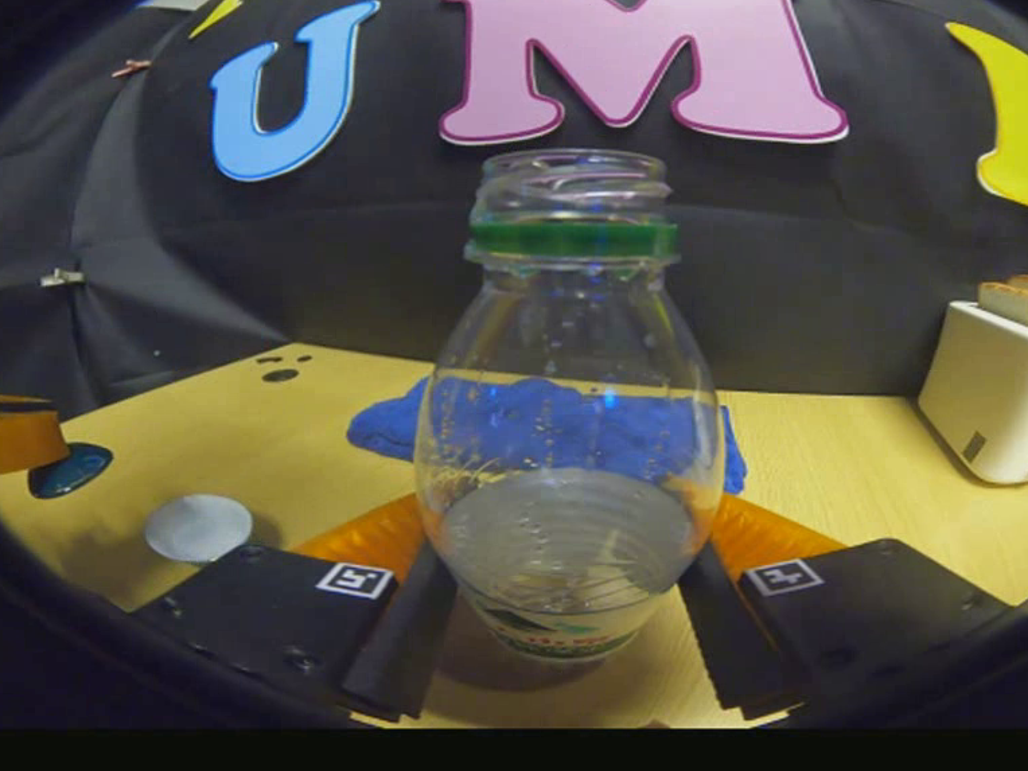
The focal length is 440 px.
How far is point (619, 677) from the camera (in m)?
0.16
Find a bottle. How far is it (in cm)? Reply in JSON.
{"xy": [571, 427], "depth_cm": 7.7}
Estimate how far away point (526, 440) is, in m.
0.08
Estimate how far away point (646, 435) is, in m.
0.08
